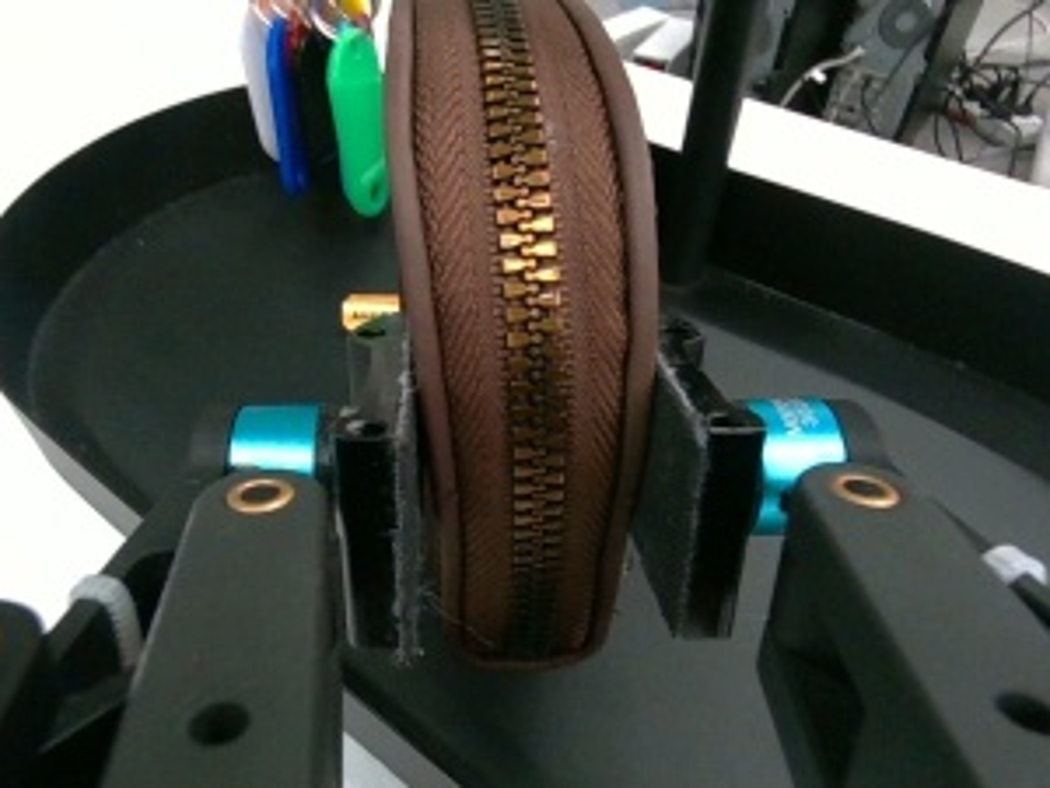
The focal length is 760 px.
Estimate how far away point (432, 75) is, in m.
0.080
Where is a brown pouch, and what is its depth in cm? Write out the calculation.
Location: (516, 148)
Edge pixels: (411, 339), (655, 319)
Apparent size = √((655 - 411)² + (339 - 319)²) = 245 px
Physical size ≈ 2.6 cm
Depth = focal length × physical size / apparent size = 760 × 2.6 / 245 = 8.1 cm
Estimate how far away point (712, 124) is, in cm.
16.9
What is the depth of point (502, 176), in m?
0.076
